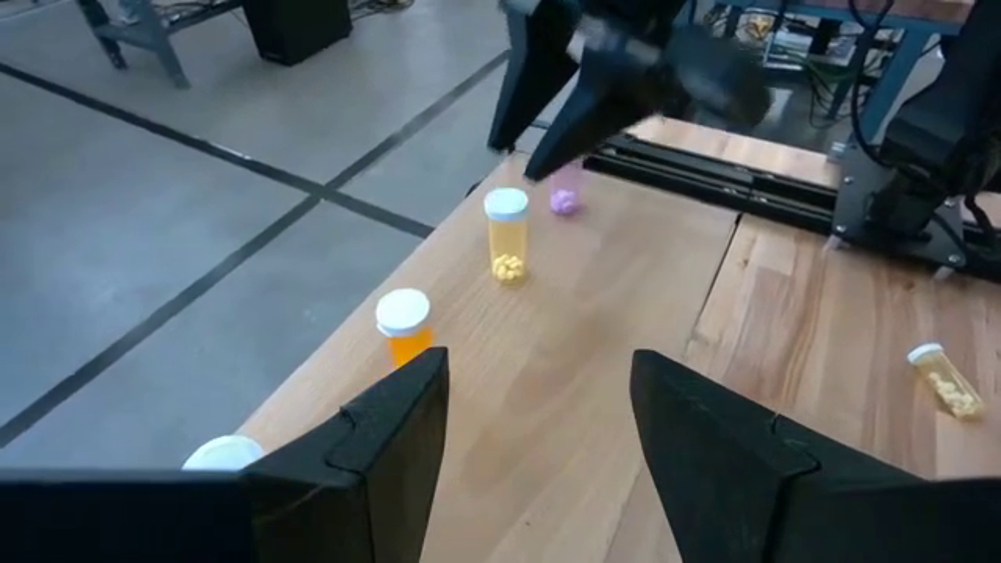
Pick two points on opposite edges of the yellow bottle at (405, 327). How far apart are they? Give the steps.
Physical span: about 2.3 cm
Opposite edges: (380, 330), (429, 326)
Span in pixels = sqrt((429 - 380)^2 + (330 - 326)^2) = 49 px
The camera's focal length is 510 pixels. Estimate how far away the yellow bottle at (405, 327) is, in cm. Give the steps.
Distance from the camera = focal length * physical span / span in pixels = 510 * 2.3 / 49 = 23.9 cm
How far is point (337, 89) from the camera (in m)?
2.826
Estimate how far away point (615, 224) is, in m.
0.383
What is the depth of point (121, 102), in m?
2.744
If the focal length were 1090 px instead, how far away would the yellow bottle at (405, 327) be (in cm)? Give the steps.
Distance from the camera = focal length * physical span / span in pixels = 1090 * 2.3 / 49 = 51.2 cm
